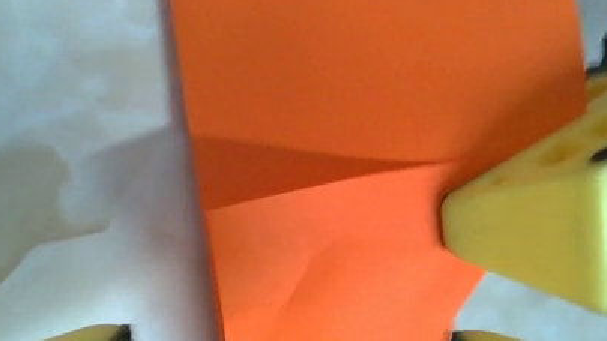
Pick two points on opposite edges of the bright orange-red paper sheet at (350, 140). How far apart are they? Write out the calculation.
Actual span ≈ 9.7 cm
Edge pixels: (196, 166), (583, 102)
Span in the image = √((583 - 196)² + (166 - 102)²) = 392 px
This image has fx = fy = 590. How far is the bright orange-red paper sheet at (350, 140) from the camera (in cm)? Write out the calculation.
Distance = focal length × actual span / span in the image = 590 × 9.7 / 392 = 14.6 cm
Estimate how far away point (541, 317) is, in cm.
24.6
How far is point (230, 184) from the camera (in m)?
0.143
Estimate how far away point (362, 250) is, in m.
0.142
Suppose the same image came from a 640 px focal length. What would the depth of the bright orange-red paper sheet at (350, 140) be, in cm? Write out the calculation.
Distance = focal length × actual span / span in the image = 640 × 9.7 / 392 = 15.8 cm
